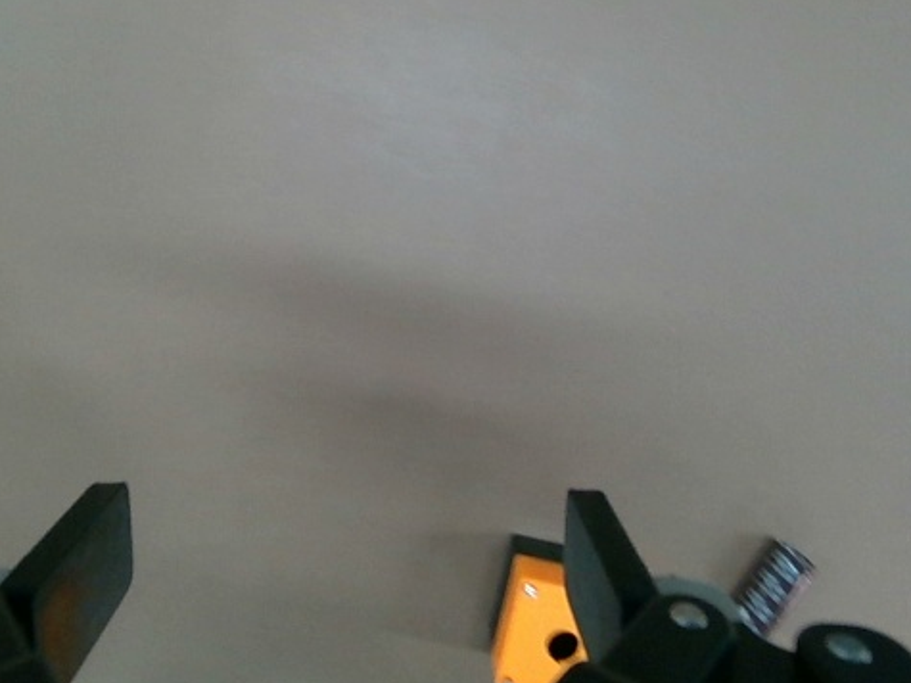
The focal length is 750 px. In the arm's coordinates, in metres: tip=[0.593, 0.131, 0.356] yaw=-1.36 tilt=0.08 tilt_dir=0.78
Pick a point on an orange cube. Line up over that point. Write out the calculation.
Orange cube: pixel (532, 639)
Where the gripper would land: (406, 298)
Gap right in the picture ≈ 0.081 m
Gap up in the picture ≈ -0.216 m
Picture right, in the arm's axes = (cos(yaw), sin(yaw)) = (cos(-1.36), sin(-1.36)) = (0.209, -0.978)
Picture up, in the arm's axes = (-sin(yaw), cos(yaw)) = (0.978, 0.209)
Move = gap right * picture right + gap up * picture up = 0.081 * (0.209, -0.978) + (-0.216) * (0.978, 0.209) = (-0.194, -0.124) m
Target = tip + move = (0.593, 0.131) + (-0.194, -0.124) = (0.399, 0.007) m
Distance to move = sqrt((-0.194)^2 + (-0.124)^2) = 0.230 m
Lined up before the move (within 0.02 m)? 0.230 >= 0.02, so no
